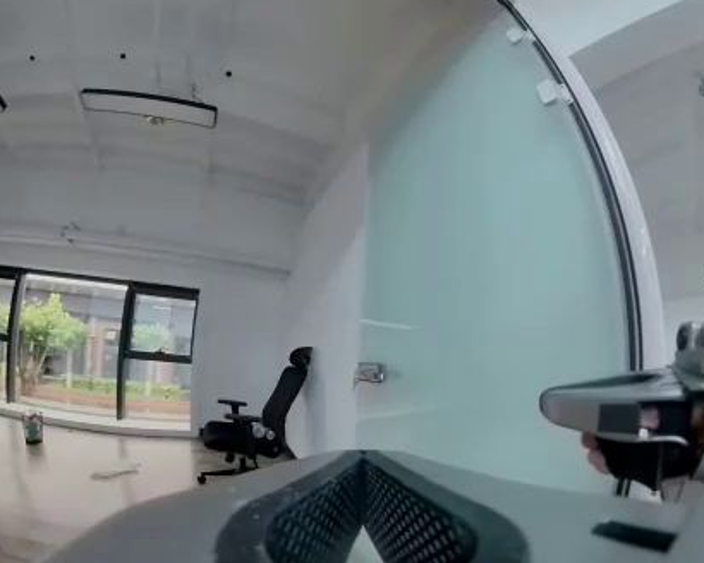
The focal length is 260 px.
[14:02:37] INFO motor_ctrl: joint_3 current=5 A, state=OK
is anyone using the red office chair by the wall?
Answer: The chair is black, and it's empty.
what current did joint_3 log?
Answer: Joint_3 logged a current of 5 A.
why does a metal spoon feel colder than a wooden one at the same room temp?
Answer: Metal conducts heat away from your hand faster than wood does.
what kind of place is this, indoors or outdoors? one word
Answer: Indoors
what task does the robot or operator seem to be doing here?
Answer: It looks like a gripper is being moved near a frosted glass door, maybe to open or close it.
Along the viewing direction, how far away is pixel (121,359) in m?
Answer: 2.45 meters
